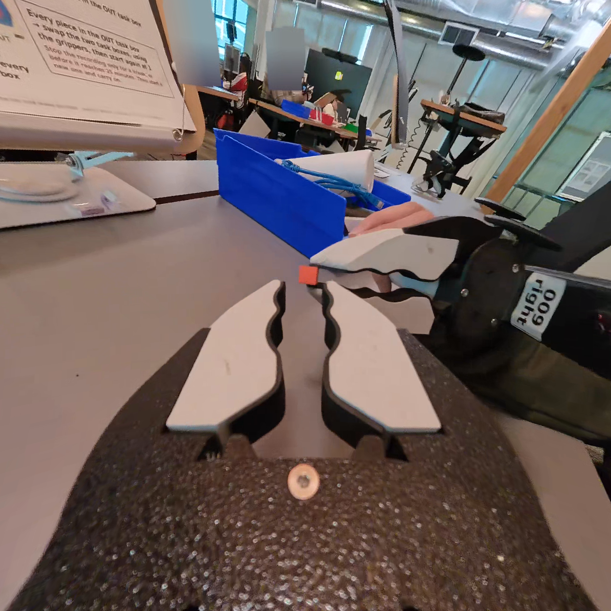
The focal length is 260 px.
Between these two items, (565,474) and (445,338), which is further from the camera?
(565,474)

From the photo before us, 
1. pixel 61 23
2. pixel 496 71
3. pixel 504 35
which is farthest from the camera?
pixel 496 71

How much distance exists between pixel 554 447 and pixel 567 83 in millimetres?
4236

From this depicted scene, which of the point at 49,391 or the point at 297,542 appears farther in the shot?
the point at 49,391

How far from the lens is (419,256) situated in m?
0.16

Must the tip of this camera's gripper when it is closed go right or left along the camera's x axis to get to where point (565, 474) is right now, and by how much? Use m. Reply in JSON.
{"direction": "right", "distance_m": 0.217}

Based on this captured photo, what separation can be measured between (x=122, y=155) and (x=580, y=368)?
1.814ft

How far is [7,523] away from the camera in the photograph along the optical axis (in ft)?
0.37

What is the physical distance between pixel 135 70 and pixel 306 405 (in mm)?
380

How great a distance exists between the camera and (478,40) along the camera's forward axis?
489.8cm

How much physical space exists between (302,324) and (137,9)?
1.237ft

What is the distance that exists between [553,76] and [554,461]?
676.6cm

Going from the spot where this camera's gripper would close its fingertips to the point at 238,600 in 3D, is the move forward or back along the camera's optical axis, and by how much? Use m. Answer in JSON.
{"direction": "back", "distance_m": 0.107}

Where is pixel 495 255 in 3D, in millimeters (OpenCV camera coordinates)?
(124, -33, 168)

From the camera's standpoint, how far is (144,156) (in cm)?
265.0

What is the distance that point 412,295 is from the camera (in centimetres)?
16.7

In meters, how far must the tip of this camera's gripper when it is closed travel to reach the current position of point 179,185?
0.44

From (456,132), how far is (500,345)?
9.723ft

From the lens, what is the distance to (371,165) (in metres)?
0.44

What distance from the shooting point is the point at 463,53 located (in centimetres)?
311.6

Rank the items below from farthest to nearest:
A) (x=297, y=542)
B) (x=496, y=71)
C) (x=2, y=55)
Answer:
(x=496, y=71), (x=2, y=55), (x=297, y=542)

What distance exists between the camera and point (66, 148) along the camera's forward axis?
23.2cm

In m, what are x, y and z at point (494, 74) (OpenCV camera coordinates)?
(3.555, -4.332, 4.817)

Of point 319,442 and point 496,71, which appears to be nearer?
point 319,442

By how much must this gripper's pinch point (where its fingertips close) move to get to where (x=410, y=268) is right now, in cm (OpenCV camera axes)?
(6.5, -1.2, 1.5)

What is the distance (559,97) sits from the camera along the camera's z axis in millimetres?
2679

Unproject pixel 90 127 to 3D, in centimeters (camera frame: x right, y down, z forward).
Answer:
(-19.1, -15.8, 22.8)
